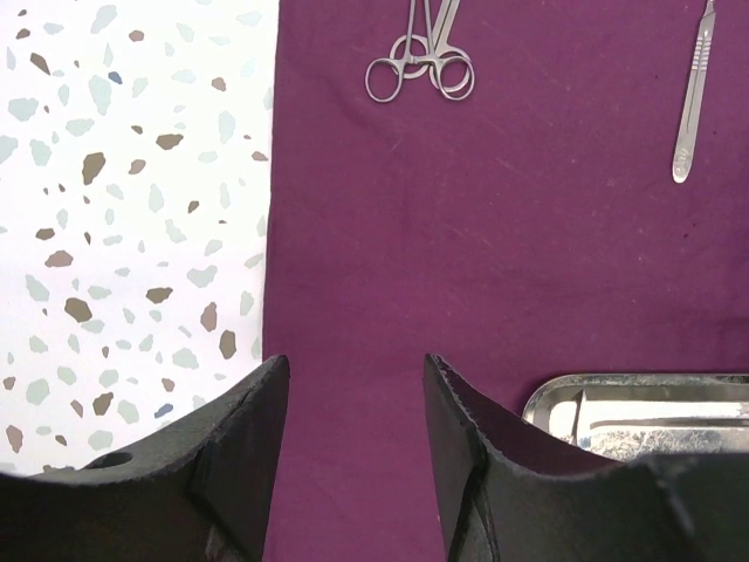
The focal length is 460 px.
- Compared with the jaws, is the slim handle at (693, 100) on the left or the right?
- right
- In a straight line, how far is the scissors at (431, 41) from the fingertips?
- 9.4 in
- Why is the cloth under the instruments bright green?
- The cloth isn't green; it's a dark purple or plum colour.
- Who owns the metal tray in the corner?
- I can't tell from the photo who the tray belongs to.
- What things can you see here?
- Ring-handled metal instruments, a scalpel-like tool, a metal tray, a dark purple cloth, a speckled surface and black gripper fingers.
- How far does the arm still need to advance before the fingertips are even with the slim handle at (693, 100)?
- 8.0 in
